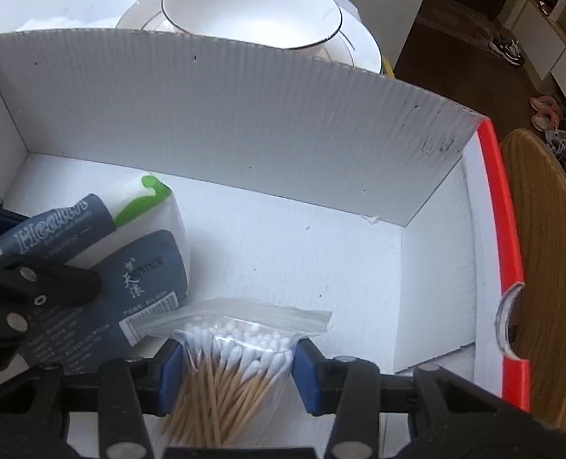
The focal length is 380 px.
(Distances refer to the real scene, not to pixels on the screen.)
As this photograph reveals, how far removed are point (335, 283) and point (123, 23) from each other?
244 mm

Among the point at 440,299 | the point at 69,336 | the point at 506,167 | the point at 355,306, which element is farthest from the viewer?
the point at 506,167

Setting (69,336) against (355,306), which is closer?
(69,336)

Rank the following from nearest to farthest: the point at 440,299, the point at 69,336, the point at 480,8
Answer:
the point at 69,336
the point at 440,299
the point at 480,8

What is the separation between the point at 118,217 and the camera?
5.75 inches

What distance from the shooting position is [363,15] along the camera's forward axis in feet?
3.450

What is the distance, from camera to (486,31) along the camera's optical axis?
2.135m

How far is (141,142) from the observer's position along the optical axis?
21.6 centimetres

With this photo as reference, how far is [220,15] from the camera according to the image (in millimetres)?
238

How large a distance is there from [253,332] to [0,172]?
0.654 feet

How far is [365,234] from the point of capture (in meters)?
0.244

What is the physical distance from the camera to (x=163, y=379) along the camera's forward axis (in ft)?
0.315

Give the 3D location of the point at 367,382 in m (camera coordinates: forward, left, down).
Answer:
(0.085, -0.021, 0.036)

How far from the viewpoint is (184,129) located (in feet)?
0.667

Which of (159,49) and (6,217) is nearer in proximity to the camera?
(6,217)

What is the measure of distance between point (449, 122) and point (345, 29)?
0.555ft

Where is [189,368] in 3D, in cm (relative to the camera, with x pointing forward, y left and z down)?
(13.2, 3.4, 5.2)

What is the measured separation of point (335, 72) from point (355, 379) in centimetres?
13.0

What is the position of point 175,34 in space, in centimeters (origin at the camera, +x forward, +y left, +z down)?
(15.3, 4.6, -9.0)

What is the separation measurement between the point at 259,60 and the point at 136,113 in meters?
0.079

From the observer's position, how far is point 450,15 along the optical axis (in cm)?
211.3

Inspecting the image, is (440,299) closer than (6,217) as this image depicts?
No

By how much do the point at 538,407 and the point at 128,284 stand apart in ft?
0.883
